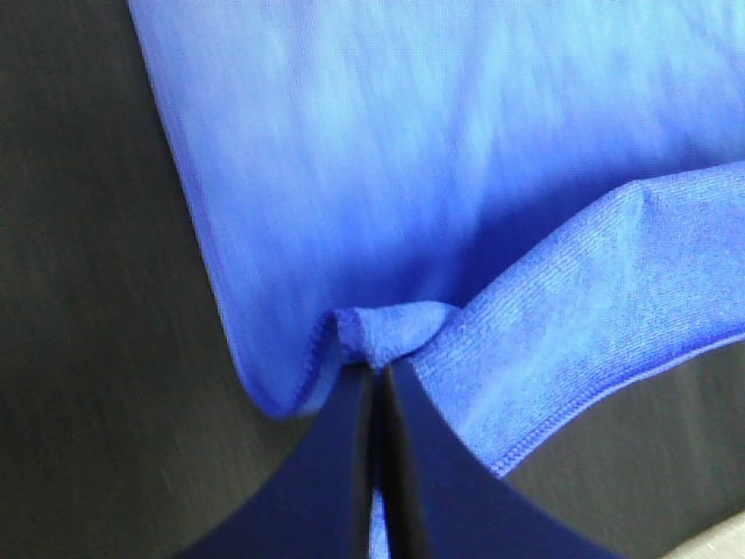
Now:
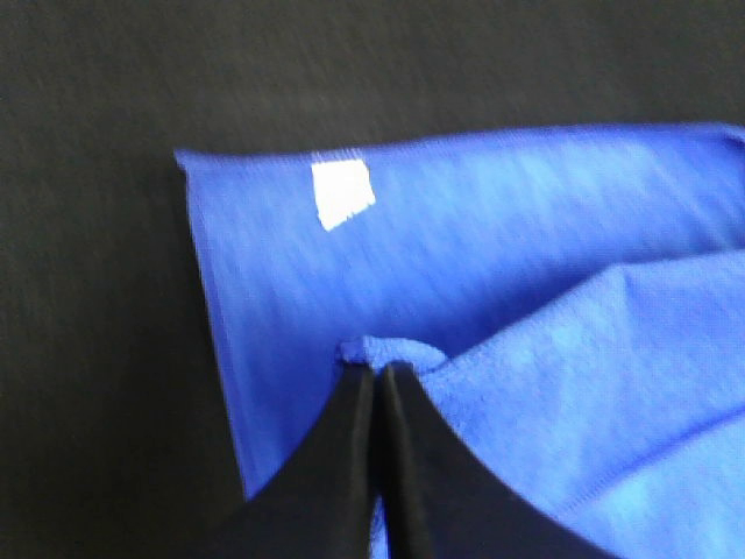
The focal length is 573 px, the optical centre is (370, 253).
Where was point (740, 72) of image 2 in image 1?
out of view
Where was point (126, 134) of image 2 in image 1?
out of view
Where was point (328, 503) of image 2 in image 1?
on the gripper
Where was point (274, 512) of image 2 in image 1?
on the gripper
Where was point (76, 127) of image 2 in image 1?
out of view
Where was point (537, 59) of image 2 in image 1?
out of view
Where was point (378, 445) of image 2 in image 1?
on the gripper
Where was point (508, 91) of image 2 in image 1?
out of view
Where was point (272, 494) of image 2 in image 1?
on the gripper
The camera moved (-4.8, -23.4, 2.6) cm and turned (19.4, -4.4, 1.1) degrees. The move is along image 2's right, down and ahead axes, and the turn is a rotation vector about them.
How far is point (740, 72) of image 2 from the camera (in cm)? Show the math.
In image 1: out of view, so can't triangulate
Depth by eye ≈ 39.1 cm
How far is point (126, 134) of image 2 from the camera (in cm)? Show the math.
In image 1: out of view, so can't triangulate
Depth by eye ≈ 21.2 cm
